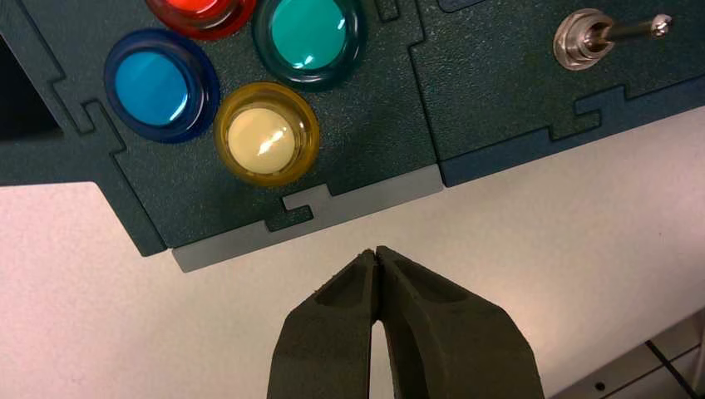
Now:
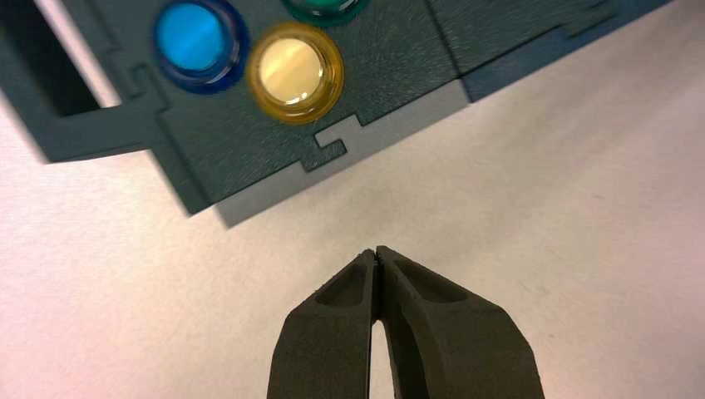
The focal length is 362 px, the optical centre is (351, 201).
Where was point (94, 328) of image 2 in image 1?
out of view
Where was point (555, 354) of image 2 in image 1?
[488, 196]
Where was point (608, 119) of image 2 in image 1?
out of view
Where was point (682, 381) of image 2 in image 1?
[618, 220]
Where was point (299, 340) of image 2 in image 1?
on the gripper
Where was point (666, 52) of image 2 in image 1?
out of view
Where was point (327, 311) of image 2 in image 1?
on the gripper
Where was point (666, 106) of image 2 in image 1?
out of view
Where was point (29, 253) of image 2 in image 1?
out of view
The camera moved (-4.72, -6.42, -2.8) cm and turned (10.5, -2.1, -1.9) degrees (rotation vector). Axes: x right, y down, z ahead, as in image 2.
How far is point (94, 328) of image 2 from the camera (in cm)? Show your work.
In image 1: out of view, so can't triangulate
Depth ≈ 24.5 cm
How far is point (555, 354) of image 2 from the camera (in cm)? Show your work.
In image 1: (488, 196)
Lens distortion: small
With the camera's turn undone = (488, 196) rotated by (-10.5, 2.1, 1.9) degrees = (505, 268)
Shift in y = 268 − 354 = -86 px
Pixels from centre = 268 − 201 = 67 px
Depth = (focal length × move down − pixels from centre × move ahead) ÷ shift = (362 × (-6.42) − 67 × (-2.8)) ÷ (-86) = (-2324.04 − (-187.6)) ÷ (-86) = -2136.44 ÷ (-86) = 24.8 cm
